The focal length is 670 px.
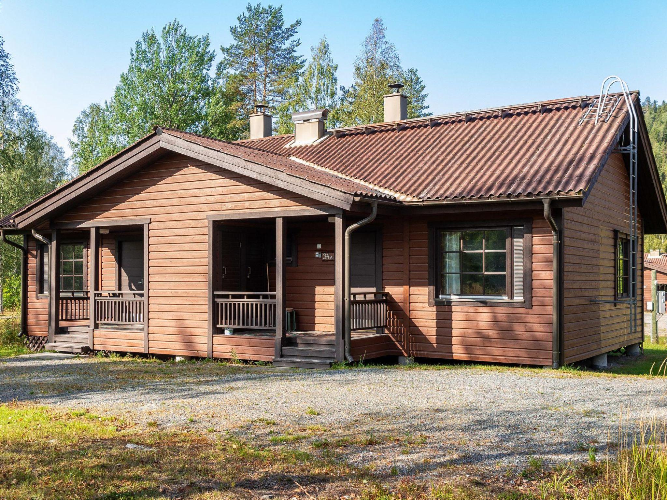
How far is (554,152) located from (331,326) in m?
5.43

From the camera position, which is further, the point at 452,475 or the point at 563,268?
the point at 563,268

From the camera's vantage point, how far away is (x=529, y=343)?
37.1 ft

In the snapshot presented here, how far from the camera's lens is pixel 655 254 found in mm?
45406

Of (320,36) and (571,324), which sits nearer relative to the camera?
(571,324)

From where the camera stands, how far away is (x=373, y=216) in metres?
11.2

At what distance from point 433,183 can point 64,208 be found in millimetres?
8063

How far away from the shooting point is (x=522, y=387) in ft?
29.5

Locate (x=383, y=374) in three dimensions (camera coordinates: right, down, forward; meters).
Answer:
(0.76, 1.90, 10.27)

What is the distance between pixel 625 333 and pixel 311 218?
788cm

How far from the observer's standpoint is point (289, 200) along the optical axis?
12.1 meters

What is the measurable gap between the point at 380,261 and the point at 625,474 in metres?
8.36

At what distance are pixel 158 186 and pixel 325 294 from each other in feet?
13.4

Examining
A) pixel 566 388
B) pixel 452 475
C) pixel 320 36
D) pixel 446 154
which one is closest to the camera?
pixel 452 475

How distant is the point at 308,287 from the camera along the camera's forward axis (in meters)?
14.0

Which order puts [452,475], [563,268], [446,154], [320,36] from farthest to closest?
[320,36]
[446,154]
[563,268]
[452,475]

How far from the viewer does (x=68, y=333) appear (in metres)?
15.4

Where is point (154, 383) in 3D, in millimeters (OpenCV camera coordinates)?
(-2690, 2008, 10133)

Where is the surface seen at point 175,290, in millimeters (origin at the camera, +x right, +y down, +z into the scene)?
(-3211, 823, 13664)

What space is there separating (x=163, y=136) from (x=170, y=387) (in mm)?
5537

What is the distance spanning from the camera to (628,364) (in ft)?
48.1

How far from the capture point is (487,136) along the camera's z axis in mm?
13859

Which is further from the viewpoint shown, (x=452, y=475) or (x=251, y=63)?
(x=251, y=63)
